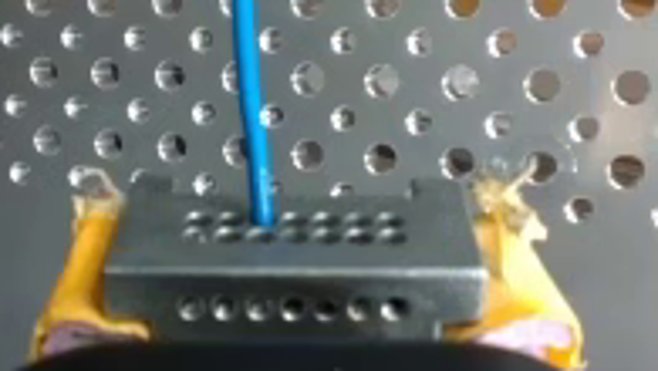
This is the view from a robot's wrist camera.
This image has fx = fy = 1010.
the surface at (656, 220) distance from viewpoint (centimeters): 24.6
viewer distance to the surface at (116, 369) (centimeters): 8.7
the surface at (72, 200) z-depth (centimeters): 29.7
